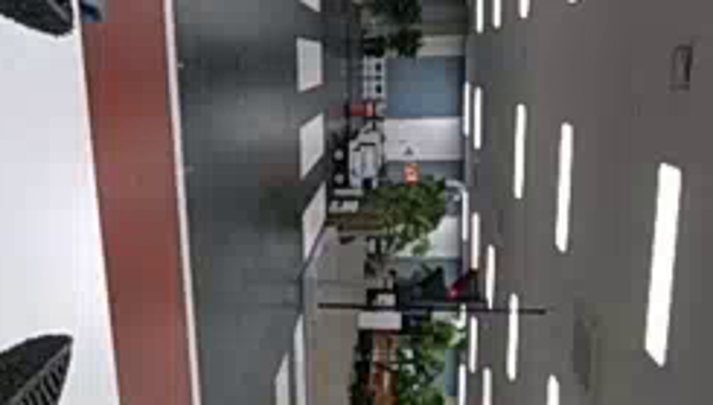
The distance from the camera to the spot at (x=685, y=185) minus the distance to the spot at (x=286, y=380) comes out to -2.1 meters.
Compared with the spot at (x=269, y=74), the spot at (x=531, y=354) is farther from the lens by 2.8 meters.
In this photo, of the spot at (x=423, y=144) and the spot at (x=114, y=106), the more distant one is the spot at (x=423, y=144).
